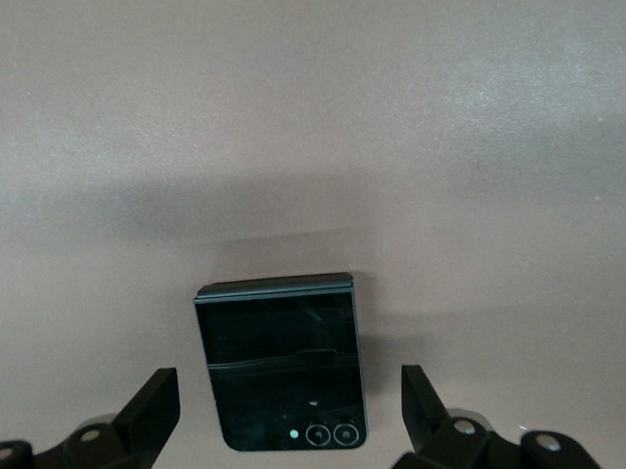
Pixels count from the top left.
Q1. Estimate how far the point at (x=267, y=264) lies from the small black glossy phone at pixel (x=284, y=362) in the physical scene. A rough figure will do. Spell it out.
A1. Four centimetres

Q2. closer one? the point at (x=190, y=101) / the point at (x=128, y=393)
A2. The point at (x=190, y=101)

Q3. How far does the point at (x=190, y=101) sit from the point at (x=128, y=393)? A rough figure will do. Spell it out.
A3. Fifteen centimetres

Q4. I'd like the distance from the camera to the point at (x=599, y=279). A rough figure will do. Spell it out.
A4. Sixteen centimetres

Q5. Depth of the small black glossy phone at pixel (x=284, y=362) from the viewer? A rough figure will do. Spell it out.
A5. Sixteen centimetres

